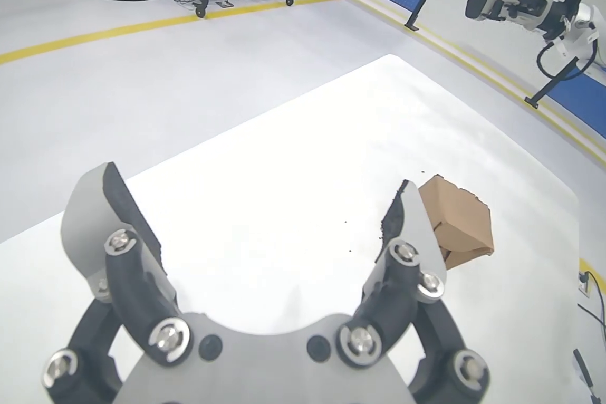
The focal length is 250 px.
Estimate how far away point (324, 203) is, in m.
0.359
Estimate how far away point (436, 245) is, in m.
0.090
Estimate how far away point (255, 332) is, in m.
0.240
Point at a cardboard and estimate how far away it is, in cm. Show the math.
Location: (459, 218)
Opposite edges: (447, 181), (475, 258)
Size in pixels = √((475 - 447)² + (258 - 181)²) = 82 px
True size ≈ 9.6 cm
Depth = focal length · true size / size in pixels = 250 · 9.6 / 82 = 29.3 cm
